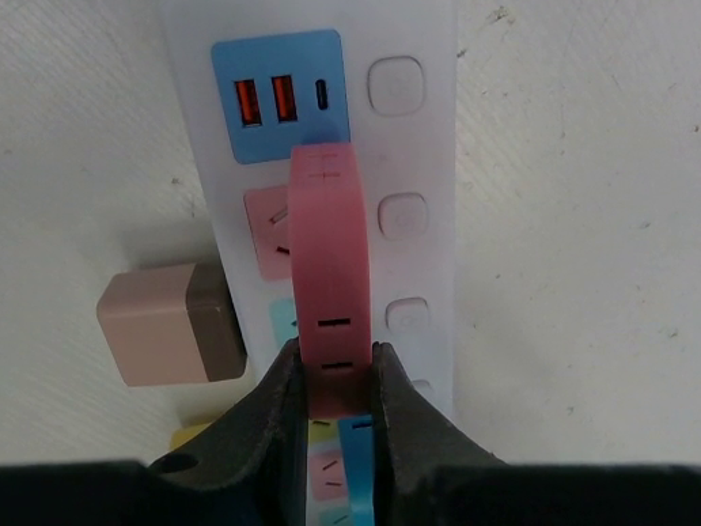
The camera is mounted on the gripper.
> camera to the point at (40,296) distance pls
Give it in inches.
8.5
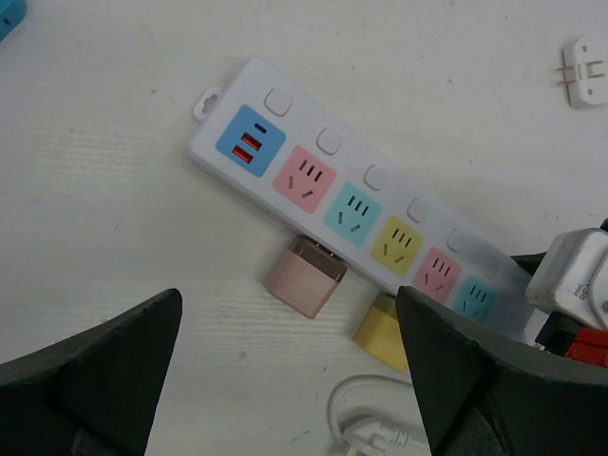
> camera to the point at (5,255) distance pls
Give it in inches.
8.5
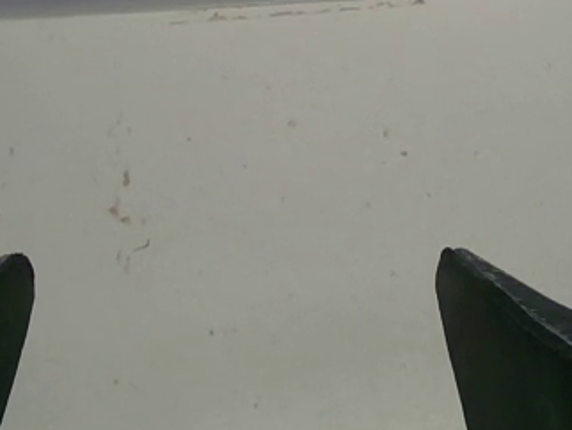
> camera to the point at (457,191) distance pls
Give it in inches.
25.0
